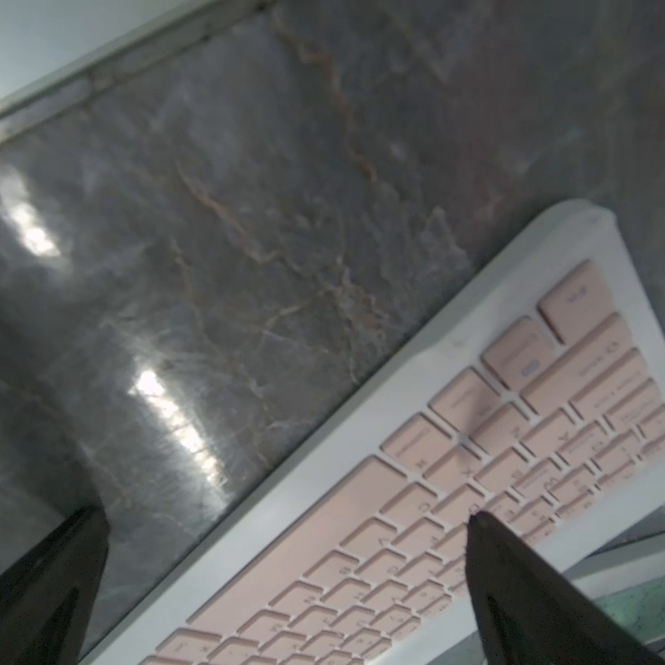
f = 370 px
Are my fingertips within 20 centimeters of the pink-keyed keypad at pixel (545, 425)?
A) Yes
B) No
A
